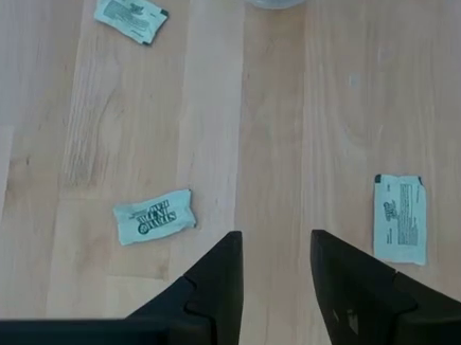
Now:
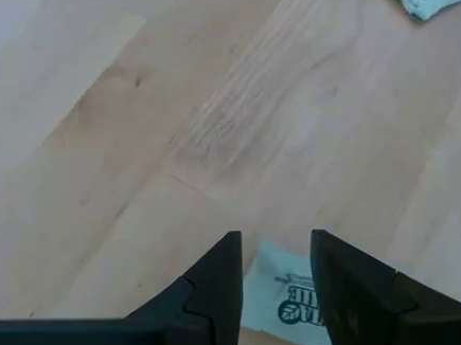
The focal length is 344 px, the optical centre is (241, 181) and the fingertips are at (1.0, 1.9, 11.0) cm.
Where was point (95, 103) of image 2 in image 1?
[14, 183]
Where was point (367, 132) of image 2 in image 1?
[145, 126]
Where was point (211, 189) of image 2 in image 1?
[88, 195]
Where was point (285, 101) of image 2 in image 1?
[100, 131]
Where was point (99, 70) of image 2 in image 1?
[6, 166]
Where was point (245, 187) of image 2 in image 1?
[101, 186]
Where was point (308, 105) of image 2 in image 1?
[113, 126]
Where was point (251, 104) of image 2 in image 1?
[85, 143]
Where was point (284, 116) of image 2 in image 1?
[103, 140]
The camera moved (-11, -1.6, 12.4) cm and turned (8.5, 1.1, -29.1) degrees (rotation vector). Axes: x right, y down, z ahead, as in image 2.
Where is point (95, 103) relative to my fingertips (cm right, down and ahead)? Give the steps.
In image 1: (14, 183)
Lens distortion: small
With the camera's turn undone = (14, 183) rotated by (-8.5, -1.1, 29.1) degrees = (23, 120)
Parallax in x = 23 - 95 = -72 px
Pixels from centre = 23 - 241 = -218 px
Depth = (focal length * move right - pixels from centre * move ahead) / parallax = (344 * (-11) - (-218) * 12.4) / (-72) = (-3784 - (-2703.2)) / (-72) = -1080.8 / (-72) = 15.0 cm
Right of the camera = (x - centre x) * depth / focal length = (95 - 241) * 15.0 / 344 = -6.4 cm
Down from the camera = (y - centre y) * depth / focal length = (103 - 181) * 15.0 / 344 = -3.4 cm
From the fingertips = (right, down, depth) - fingertips = (-6.4, -3.4, 15.0) - (1.0, 1.9, 11.0) = (-7.4, -5.3, 4.0) cm
Between the fingers? no
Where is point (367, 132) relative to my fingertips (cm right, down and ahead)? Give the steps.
In image 1: (145, 126)
Lens distortion: small
With the camera's turn undone = (145, 126) rotated by (-8.5, -1.1, 29.1) degrees = (166, 135)
Parallax in x = 166 - 367 = -201 px
Pixels from centre = 166 - 241 = -75 px
Depth = (focal length * move right - pixels from centre * move ahead) / parallax = (344 * (-11) - (-75) * 12.4) / (-201) = (-3784 - (-930)) / (-201) = -2854 / (-201) = 14.2 cm
Right of the camera = (x - centre x) * depth / focal length = (367 - 241) * 14.2 / 344 = 5.2 cm
Down from the camera = (y - centre y) * depth / focal length = (132 - 181) * 14.2 / 344 = -2.0 cm
From the fingertips = (right, down, depth) - fingertips = (5.2, -2.0, 14.2) - (1.0, 1.9, 11.0) = (4.2, -3.9, 3.2) cm
Between the fingers? no
